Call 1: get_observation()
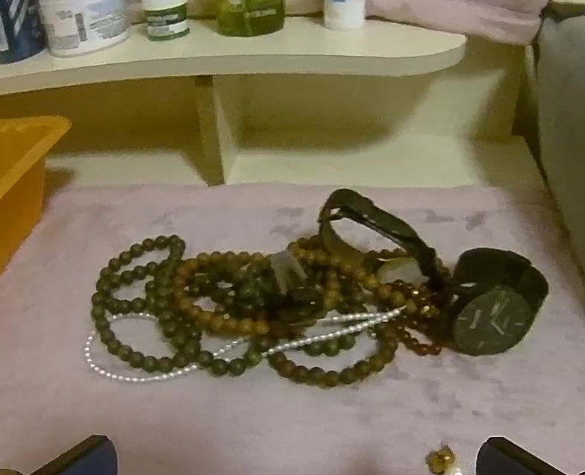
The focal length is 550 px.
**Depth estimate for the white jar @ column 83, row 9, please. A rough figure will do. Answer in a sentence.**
The white jar @ column 83, row 9 appears at a camera distance of 340 millimeters.

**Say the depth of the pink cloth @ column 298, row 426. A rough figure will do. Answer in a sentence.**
From the viewpoint of this photo, the pink cloth @ column 298, row 426 is 235 millimeters away.

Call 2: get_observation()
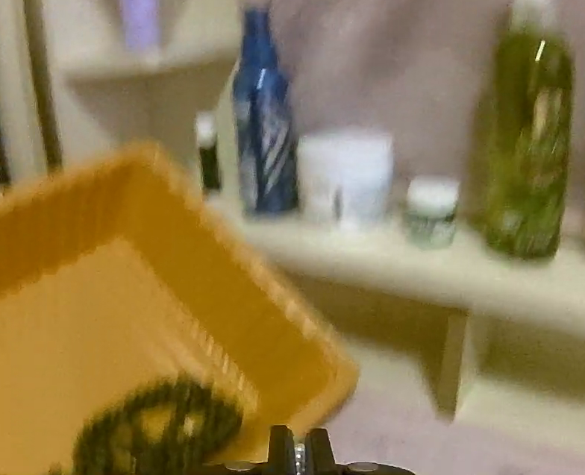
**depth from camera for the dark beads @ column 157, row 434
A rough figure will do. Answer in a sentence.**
From the lens, the dark beads @ column 157, row 434 are about 299 millimeters away.

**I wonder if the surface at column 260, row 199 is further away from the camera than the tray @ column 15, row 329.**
yes

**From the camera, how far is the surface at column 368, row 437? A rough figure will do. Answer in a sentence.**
The surface at column 368, row 437 lies at roughly 314 millimeters from the camera.

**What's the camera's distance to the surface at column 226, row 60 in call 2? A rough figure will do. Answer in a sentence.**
The surface at column 226, row 60 in call 2 is at a depth of 444 millimeters.

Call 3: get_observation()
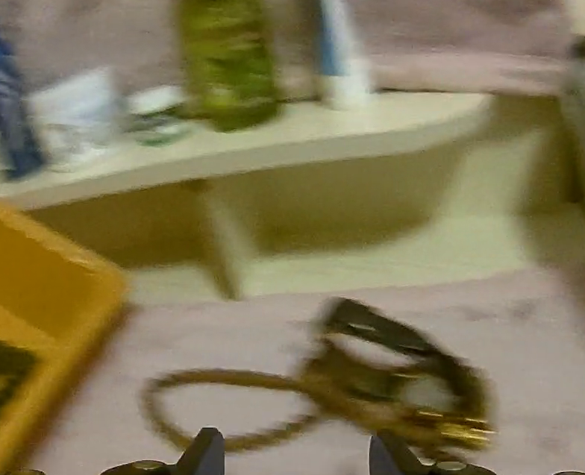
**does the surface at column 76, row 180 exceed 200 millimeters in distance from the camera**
yes

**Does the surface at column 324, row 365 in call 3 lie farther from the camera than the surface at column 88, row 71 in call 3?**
no

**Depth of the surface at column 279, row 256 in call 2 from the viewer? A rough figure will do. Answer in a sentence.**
From where the picture was taken, the surface at column 279, row 256 in call 2 is about 364 millimeters away.

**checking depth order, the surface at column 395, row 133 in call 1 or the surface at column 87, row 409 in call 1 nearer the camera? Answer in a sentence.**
Of the surface at column 395, row 133 in call 1 and the surface at column 87, row 409 in call 1, the one in front from the camera's view is the surface at column 87, row 409 in call 1.

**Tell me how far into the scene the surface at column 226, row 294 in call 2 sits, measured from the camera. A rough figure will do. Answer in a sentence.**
The camera is separated from the surface at column 226, row 294 in call 2 by 355 millimeters.

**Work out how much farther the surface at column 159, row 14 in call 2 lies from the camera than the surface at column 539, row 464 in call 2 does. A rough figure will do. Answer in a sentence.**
Relative to the camera, the surface at column 159, row 14 in call 2 is deeper than the surface at column 539, row 464 in call 2 by 135 millimeters.

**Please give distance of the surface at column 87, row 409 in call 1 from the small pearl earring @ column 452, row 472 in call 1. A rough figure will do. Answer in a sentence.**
The estimated distance from the small pearl earring @ column 452, row 472 in call 1 to the surface at column 87, row 409 in call 1 is 169 millimeters.

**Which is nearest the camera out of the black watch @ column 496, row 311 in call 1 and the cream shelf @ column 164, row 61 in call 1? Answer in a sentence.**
Of the black watch @ column 496, row 311 in call 1 and the cream shelf @ column 164, row 61 in call 1, the lower depth value goes to the black watch.

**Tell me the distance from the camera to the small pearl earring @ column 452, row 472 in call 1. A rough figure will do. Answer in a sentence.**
The small pearl earring @ column 452, row 472 in call 1 has a depth from the camera of 209 millimeters.

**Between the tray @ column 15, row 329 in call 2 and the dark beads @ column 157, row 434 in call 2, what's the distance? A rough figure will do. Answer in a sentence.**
Measured in 3D, the distance from the tray @ column 15, row 329 in call 2 to the dark beads @ column 157, row 434 in call 2 is 108 millimeters.

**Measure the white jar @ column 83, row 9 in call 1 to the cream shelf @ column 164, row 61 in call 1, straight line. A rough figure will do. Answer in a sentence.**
Taking depth into account, the white jar @ column 83, row 9 in call 1 and the cream shelf @ column 164, row 61 in call 1 are 74 millimeters apart.

